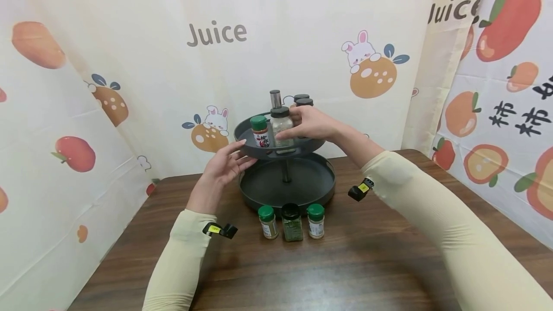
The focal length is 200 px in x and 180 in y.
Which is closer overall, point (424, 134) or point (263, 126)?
point (263, 126)

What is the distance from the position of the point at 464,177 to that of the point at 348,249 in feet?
1.423

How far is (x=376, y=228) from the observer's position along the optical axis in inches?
19.50

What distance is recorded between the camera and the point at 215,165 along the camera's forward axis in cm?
42.8

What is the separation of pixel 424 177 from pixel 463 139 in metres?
0.394

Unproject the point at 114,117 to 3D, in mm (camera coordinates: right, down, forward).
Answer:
(-516, -136, 639)

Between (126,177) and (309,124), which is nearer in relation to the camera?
(309,124)

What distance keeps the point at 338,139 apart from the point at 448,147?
47.4cm

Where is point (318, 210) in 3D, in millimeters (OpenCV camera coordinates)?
(92, 135, 445)

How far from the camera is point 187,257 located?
35.6 centimetres

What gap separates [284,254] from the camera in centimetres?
46.3

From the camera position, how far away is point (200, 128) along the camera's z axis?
2.197 ft

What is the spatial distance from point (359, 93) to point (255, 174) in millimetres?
459

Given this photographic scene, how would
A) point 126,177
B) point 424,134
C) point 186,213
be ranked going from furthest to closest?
point 424,134 → point 126,177 → point 186,213

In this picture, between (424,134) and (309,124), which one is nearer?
(309,124)

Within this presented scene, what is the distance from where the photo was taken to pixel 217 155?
43.5 cm

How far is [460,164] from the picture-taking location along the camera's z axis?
58.8 cm

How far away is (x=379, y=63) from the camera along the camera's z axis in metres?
0.585

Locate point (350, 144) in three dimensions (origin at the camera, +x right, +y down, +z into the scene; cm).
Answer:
(13.7, -2.4, 37.3)

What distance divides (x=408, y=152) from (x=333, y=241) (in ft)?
1.641

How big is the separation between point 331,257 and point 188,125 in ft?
1.918

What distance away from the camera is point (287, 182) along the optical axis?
25.50 inches

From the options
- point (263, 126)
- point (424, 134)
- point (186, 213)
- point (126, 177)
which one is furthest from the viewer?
point (424, 134)
